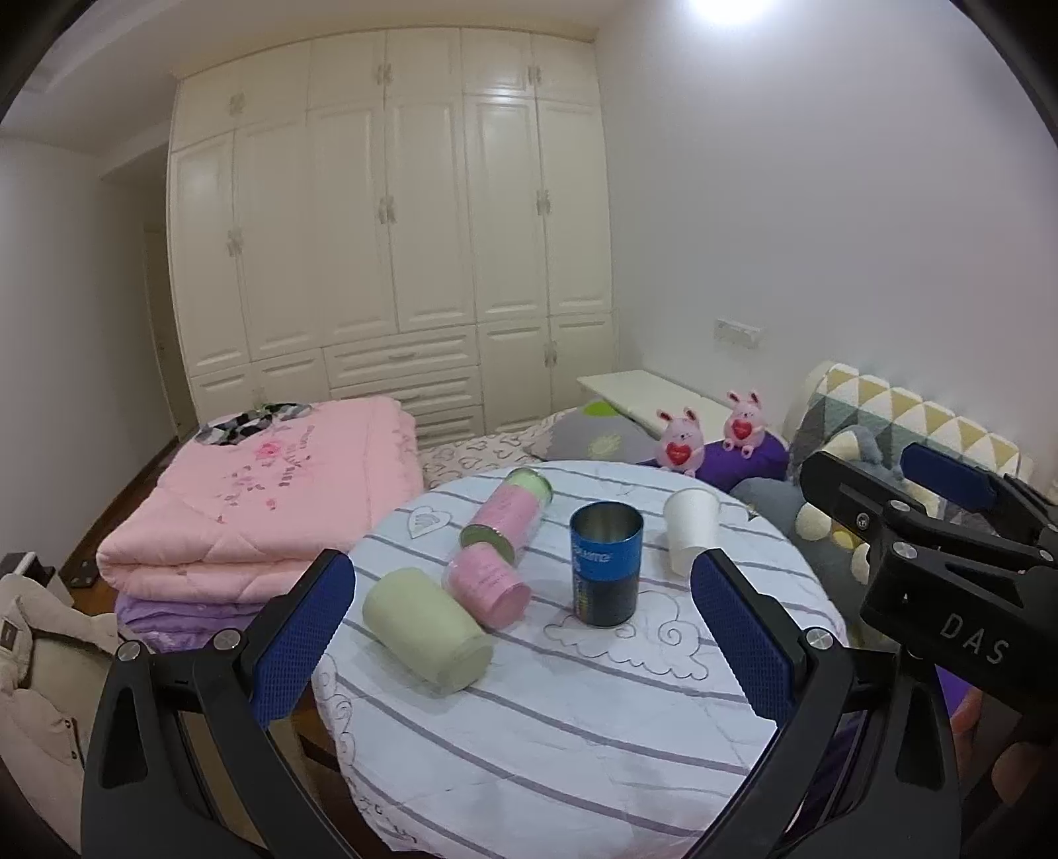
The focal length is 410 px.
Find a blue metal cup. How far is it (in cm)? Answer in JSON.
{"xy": [606, 572], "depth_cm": 32.6}
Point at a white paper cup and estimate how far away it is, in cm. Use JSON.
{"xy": [688, 539], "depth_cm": 39.2}
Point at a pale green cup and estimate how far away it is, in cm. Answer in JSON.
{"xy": [427, 638], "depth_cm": 28.8}
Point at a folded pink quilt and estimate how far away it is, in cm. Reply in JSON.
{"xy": [265, 503], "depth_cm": 85.0}
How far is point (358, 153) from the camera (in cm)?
152.1
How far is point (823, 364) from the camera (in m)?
0.95
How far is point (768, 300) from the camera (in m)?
1.18
